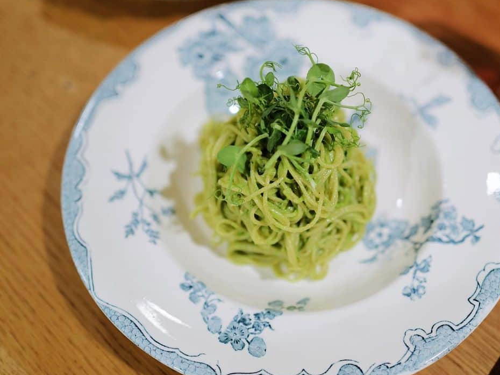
Query: Under 60 centimetres from the camera, the blue and white plate @ (367, 283)? Yes or no?
Result: Yes.
Query: Could you estimate how far the green pasta @ (290, 173) is from the camera? (Unit: cm) Number only.
Result: 39.8
Query: Not the pixel distance, the real one: how far is the spot at (73, 337) from the blue and white plate @ (367, 283)? (Unit: cm) Number only.
Result: 14.9
Query: I want to know how far the spot at (261, 63) is from the camera. (Unit: cm) Number only.
Result: 47.3
